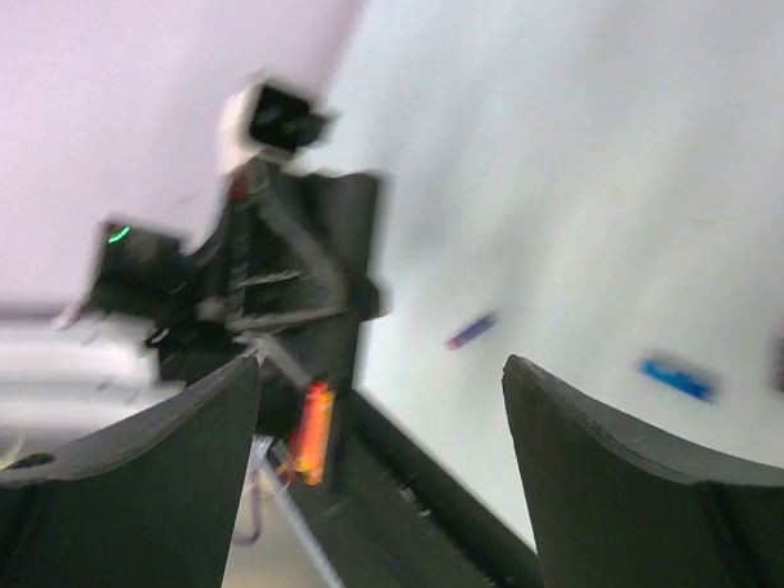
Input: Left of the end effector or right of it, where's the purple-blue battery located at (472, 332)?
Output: It's right for the purple-blue battery located at (472, 332).
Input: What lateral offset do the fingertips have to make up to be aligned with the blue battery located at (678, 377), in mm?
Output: Looks like 175 mm to the right.
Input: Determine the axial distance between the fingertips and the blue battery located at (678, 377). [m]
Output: Roughly 0.074 m ahead of the tips.
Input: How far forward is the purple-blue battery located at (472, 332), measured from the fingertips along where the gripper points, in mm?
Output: 170 mm in the pointing direction.
